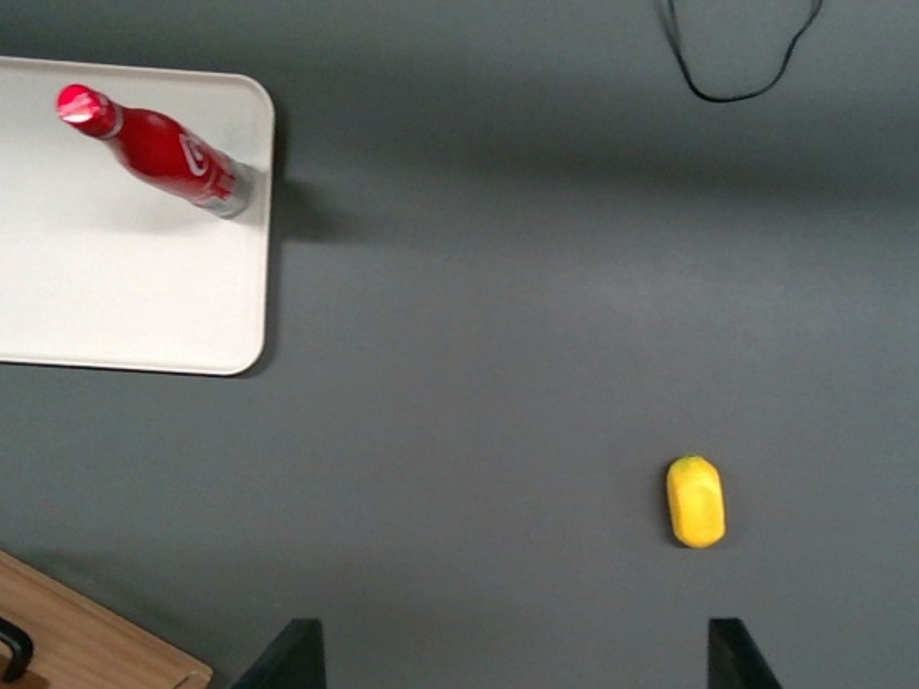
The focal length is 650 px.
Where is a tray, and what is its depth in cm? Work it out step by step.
Position in the image: (121, 270)
Endpoints: (125, 367), (139, 68)
Apparent size = sqrt((139 - 125)**2 + (367 - 68)**2) = 299 px
True size ~ 27.0 cm
Distance = focal length * true size / apparent size = 650 * 27.0 / 299 = 58.7 cm
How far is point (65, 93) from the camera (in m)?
0.403
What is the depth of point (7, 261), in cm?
58.8
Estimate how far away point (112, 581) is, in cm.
60.3
